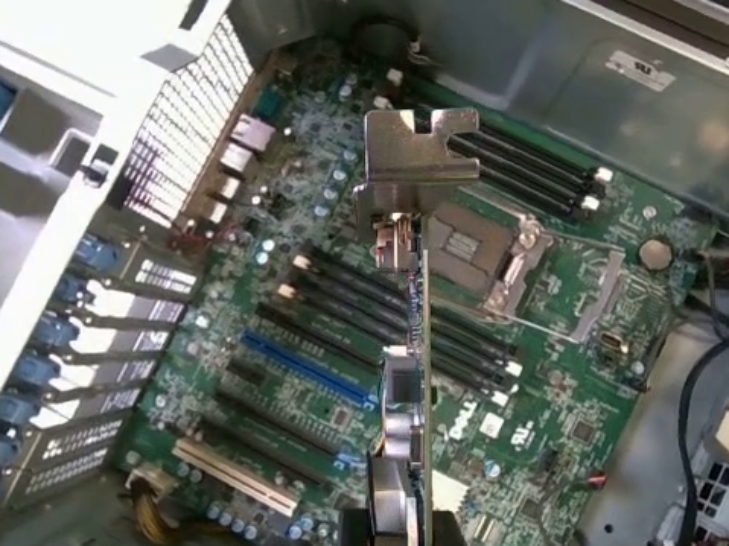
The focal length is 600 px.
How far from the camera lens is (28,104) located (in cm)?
40.1

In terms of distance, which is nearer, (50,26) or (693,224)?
(693,224)

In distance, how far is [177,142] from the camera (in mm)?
320

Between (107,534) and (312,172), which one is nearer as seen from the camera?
(107,534)

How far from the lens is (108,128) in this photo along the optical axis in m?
0.251

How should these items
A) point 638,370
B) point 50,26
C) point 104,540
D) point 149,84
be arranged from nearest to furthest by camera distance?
point 149,84, point 104,540, point 638,370, point 50,26

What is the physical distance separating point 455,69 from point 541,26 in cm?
9.4

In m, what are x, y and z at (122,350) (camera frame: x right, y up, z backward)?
(-0.136, -0.044, -0.331)

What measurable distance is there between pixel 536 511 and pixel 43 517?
27.8cm

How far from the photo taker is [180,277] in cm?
35.7

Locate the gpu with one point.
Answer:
[410,370]

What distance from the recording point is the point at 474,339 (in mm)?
381

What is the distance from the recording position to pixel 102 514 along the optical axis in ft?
1.087

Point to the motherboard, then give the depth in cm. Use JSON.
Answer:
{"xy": [550, 428], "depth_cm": 37.1}

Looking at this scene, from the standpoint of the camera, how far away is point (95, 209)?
24.8 cm

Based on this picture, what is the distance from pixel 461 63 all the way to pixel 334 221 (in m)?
0.126

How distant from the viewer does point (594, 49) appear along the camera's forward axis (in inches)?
11.44

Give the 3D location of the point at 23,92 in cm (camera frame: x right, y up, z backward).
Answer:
(-22.5, 12.0, -39.2)

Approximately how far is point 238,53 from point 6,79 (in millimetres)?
169
